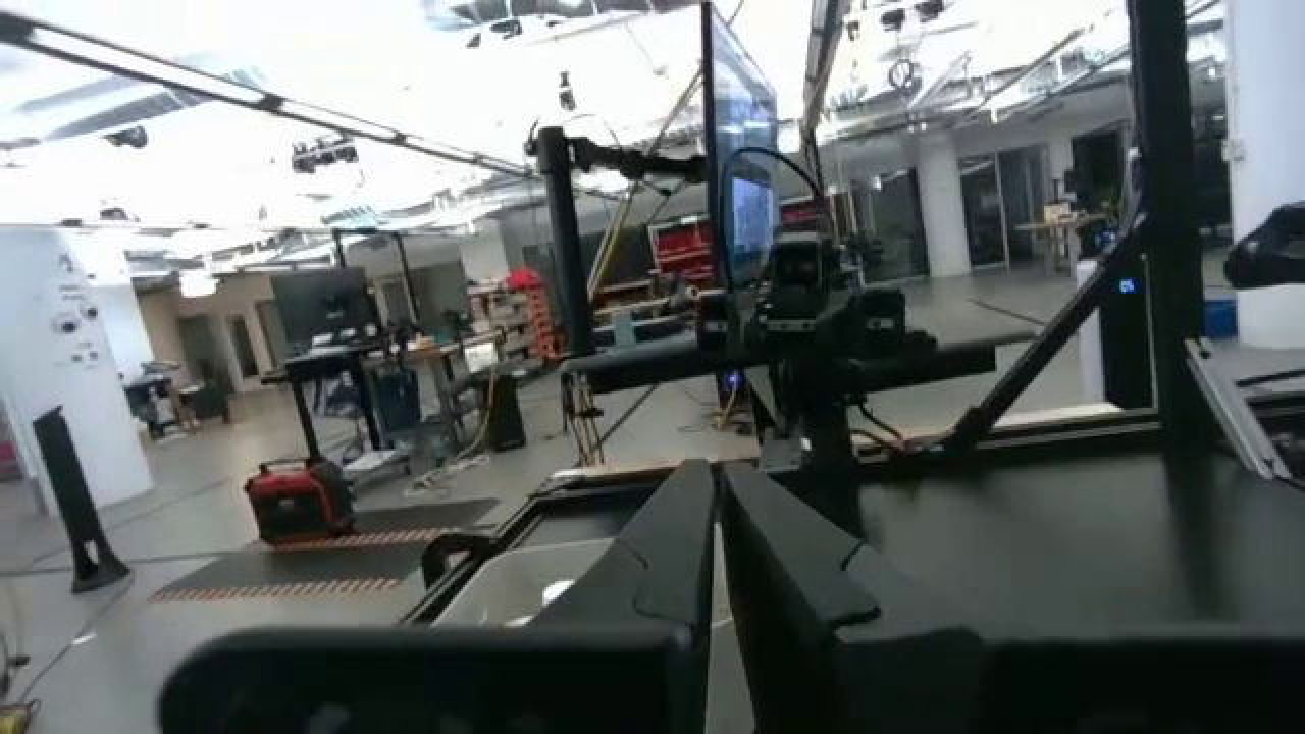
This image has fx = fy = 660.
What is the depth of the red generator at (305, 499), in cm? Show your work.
Physical size ≈ 45.2 cm
Opposite edges: (251, 505), (350, 495)
Size in pixels = √((350 - 251)² + (505 - 495)²) = 100 px
Distance from the camera = focal length · physical size / size in pixels = 660 · 45.2 / 100 = 298.3 cm
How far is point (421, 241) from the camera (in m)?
4.49
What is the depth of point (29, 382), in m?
3.43
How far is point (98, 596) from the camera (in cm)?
270.0
